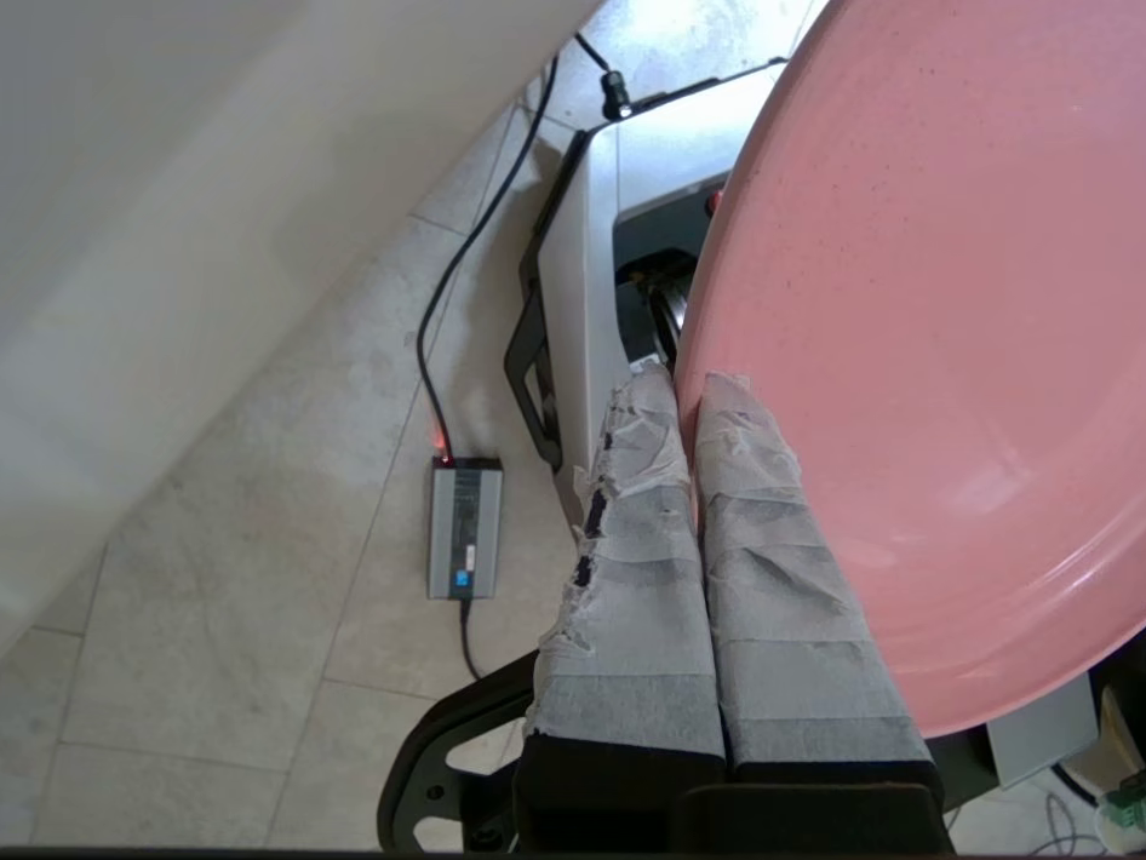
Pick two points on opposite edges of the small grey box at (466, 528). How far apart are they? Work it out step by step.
Physical span ≈ 9.8 cm
Opposite edges: (430, 527), (498, 530)
Apparent span = √((498 − 430)² + (530 − 527)²) = 68 px
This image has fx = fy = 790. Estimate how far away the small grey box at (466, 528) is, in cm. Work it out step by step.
Distance from the camera = focal length × physical span ÷ apparent span = 790 × 9.8 ÷ 68 = 113.9 cm
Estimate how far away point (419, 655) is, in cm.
125.2
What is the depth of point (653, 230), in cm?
91.2
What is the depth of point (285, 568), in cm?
114.7
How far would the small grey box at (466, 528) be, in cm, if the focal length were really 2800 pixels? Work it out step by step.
Distance from the camera = focal length × physical span ÷ apparent span = 2800 × 9.8 ÷ 68 = 403.5 cm
